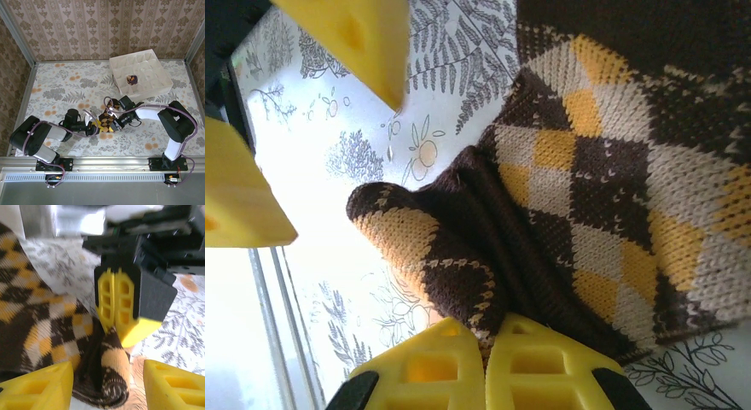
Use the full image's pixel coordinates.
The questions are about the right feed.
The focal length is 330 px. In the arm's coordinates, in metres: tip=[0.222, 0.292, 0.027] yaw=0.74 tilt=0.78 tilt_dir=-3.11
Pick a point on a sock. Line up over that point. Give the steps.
Sock: pixel (460, 255)
Where the gripper would land: (518, 315)
Offset right in the image ~ 0.003 m
Offset up in the image ~ 0.023 m
Image right, in the arm's axes = (cos(yaw), sin(yaw)) = (cos(0.74), sin(0.74)) = (0.738, 0.674)
Image up, in the arm's axes = (-sin(yaw), cos(yaw)) = (-0.674, 0.738)
Move = offset right * image right + offset up * image up = 0.003 * (0.738, 0.674) + 0.023 * (-0.674, 0.738) = (-0.013, 0.019) m
Target = tip + move = (0.222, 0.292) + (-0.013, 0.019) = (0.209, 0.311) m
Distance to move = sqrt((-0.013)**2 + 0.019**2) = 0.023 m
Already lined up (within 0.02 m)? 0.023 >= 0.02, so no
